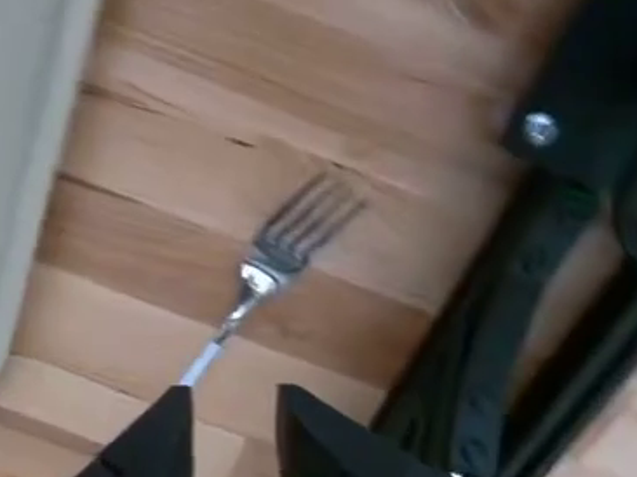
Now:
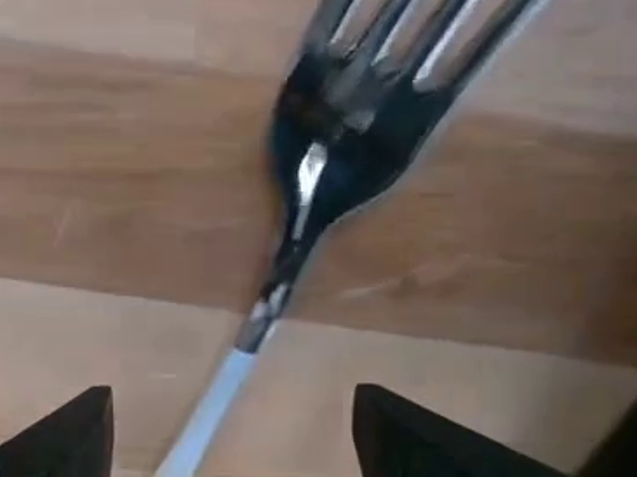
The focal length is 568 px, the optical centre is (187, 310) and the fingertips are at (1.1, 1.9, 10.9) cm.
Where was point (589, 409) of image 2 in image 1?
[360, 407]
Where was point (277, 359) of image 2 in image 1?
[230, 352]
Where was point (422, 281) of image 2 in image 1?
[292, 330]
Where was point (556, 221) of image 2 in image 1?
[345, 316]
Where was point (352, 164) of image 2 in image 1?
[270, 277]
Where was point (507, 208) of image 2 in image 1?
[326, 306]
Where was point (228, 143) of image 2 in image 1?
[225, 260]
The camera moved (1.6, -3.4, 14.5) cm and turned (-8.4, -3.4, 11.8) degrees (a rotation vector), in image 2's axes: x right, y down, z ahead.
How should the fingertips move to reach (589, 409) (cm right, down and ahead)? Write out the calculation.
Same point in image 1: (360, 407)
Lens distortion: small
With the camera's turn undone = (360, 407) rotated by (8.4, 3.4, -11.8) degrees = (403, 283)
Parallax in x = 403 - 589 = -186 px
Pixels from centre = 403 - 187 = 216 px
Depth = (focal length * move right - pixels from centre * move ahead) / parallax = (568 * 1.6 - 216 * 14.5) / (-186) = (908.8 - 3132) / (-186) = -2223.2 / (-186) = 12.0 cm
Right of the camera = (x - centre x) * depth / focal length = (589 - 187) * 12.0 / 568 = 8.5 cm
Down from the camera = (y - centre y) * depth / focal length = (409 - 310) * 12.0 / 568 = 2.1 cm
From the fingertips = (right, down, depth) - fingertips = (8.5, 2.1, 12.0) - (1.1, 1.9, 10.9) = (7.4, 0.2, 1.1) cm
Would closing now pinch that exact spot? no
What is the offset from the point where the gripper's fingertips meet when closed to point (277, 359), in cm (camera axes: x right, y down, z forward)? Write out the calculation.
Same point in image 1: (230, 352)
Lens distortion: small
With the camera's turn undone = (230, 352) rotated by (8.4, 3.4, -11.8) degrees = (263, 256)
Parallax in y = 256 - 359 = -103 px
Pixels from centre = 256 - 310 = -54 px
Depth = (focal length * move down - pixels from centre * move ahead) / parallax = (568 * (-3.4) - (-54) * 14.5) / (-103) = (-1931.2 - (-783)) / (-103) = -1148.2 / (-103) = 11.1 cm
Right of the camera = (x - centre x) * depth / focal length = (277 - 187) * 11.1 / 568 = 1.8 cm
Down from the camera = (y - centre y) * depth / focal length = (359 - 310) * 11.1 / 568 = 1.0 cm
From the fingertips = (right, down, depth) - fingertips = (1.8, 1.0, 11.1) - (1.1, 1.9, 10.9) = (0.7, -0.9, 0.2) cm
Would closing now pinch that exact spot? maybe
